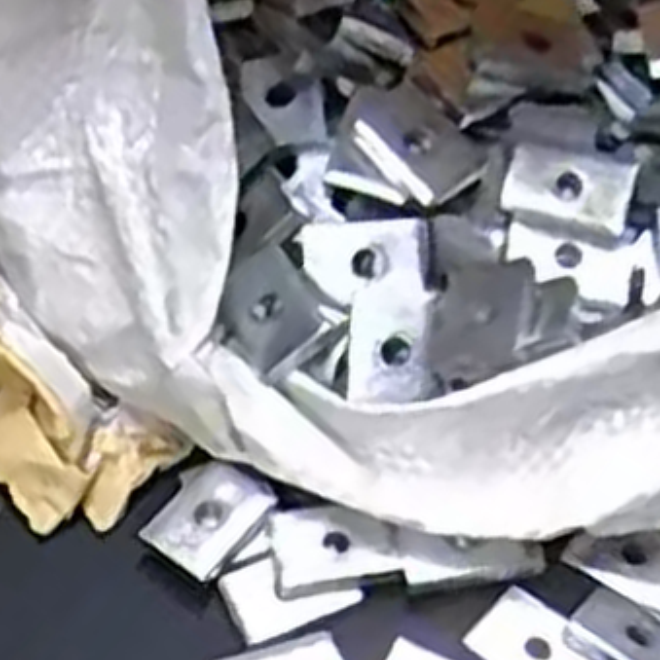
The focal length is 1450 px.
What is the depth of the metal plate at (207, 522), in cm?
33.5
